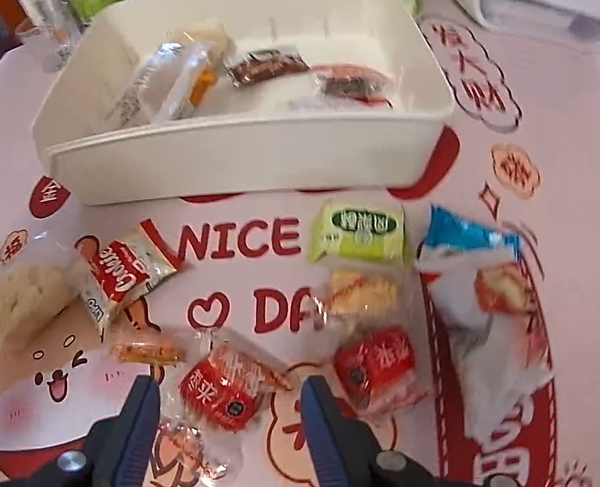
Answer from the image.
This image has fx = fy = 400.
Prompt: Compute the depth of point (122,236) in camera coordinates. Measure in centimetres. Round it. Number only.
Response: 29

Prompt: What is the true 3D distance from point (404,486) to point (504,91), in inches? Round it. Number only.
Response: 16

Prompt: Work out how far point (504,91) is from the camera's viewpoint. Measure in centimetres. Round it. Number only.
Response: 36

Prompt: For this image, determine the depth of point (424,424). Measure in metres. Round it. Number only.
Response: 0.22

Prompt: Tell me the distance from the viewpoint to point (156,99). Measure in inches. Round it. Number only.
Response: 9

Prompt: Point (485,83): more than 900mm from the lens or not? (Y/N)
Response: N

